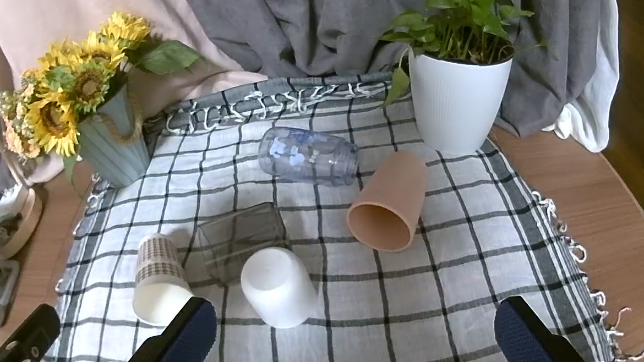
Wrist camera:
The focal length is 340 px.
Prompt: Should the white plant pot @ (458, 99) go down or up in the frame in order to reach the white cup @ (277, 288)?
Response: Down.

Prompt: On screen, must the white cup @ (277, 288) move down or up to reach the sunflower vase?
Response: Up.

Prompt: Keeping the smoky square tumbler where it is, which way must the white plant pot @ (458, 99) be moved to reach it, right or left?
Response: Left.

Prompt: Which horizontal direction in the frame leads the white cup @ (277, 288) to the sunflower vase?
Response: Left.

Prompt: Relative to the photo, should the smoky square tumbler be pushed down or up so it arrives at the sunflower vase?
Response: Up.

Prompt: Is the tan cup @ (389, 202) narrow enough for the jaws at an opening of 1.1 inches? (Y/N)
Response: N.

